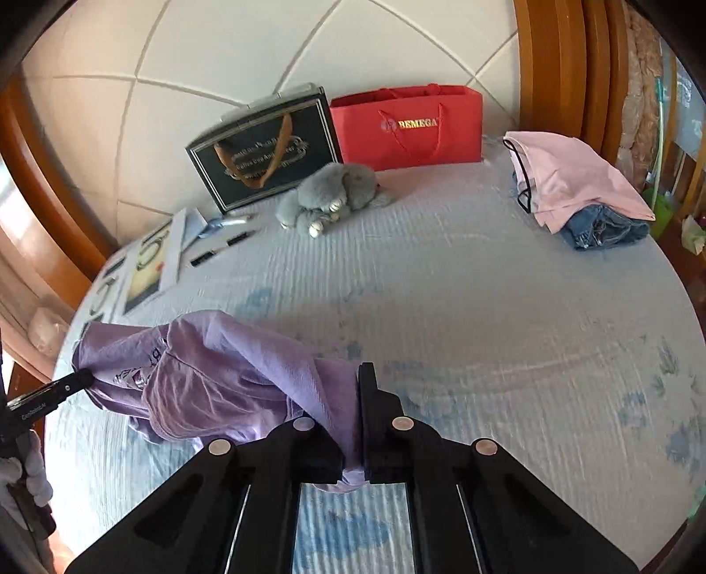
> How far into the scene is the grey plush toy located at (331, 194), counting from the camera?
Approx. 37.6 cm.
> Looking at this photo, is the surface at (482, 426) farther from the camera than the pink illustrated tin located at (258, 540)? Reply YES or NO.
No pink illustrated tin in view.
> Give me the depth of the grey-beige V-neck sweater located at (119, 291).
Can't see any grey-beige V-neck sweater.
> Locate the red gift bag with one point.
(408, 126)
